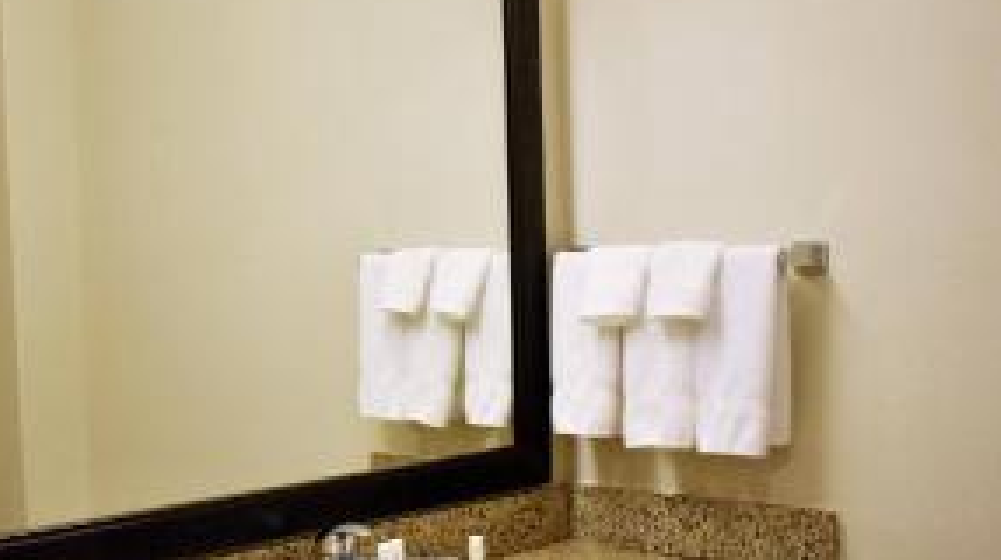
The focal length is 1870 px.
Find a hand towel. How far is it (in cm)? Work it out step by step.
Location: (747, 358)
Opposite edges: (736, 453), (754, 246)
Size in the image = √((754 - 736)² + (453 - 246)²) = 208 px
Real size ≈ 34.7 cm
Distance from the camera = focal length · real size / size in the image = 1870 · 34.7 / 208 = 312.0 cm
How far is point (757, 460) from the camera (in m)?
3.230
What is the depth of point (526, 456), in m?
3.452
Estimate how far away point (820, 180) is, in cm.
312.0
